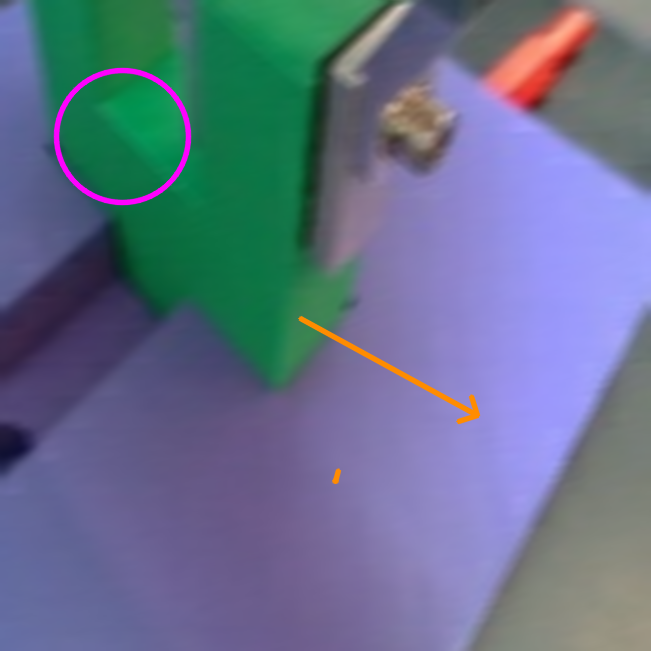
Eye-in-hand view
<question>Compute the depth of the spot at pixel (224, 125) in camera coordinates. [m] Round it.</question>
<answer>0.14 meters</answer>
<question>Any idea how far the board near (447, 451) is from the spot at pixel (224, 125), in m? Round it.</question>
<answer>0.08 meters</answer>
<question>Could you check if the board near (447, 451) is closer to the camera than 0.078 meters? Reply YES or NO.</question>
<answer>NO</answer>
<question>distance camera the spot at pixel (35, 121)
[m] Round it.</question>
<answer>0.21 meters</answer>
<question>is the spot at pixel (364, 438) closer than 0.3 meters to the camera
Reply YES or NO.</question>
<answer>YES</answer>
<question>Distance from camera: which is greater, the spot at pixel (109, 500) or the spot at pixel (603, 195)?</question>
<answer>the spot at pixel (603, 195)</answer>
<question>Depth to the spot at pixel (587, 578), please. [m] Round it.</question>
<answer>0.22 meters</answer>
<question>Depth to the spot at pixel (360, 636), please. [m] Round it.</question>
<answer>0.15 meters</answer>
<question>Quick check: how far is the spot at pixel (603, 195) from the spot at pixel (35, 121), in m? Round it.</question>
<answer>0.19 meters</answer>
